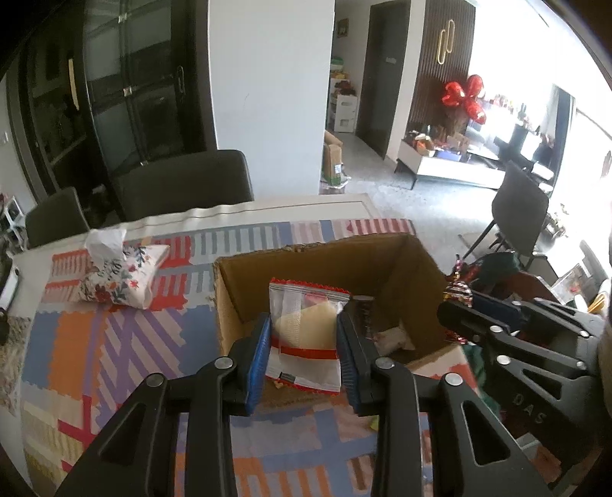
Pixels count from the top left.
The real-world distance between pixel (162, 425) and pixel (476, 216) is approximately 262cm.
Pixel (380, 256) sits 28cm from the camera.
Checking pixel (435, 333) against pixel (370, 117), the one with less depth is pixel (435, 333).
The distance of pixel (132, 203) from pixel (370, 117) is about 312cm.
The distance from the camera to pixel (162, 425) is 5cm.
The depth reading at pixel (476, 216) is 188cm.
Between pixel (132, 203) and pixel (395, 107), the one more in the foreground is pixel (132, 203).
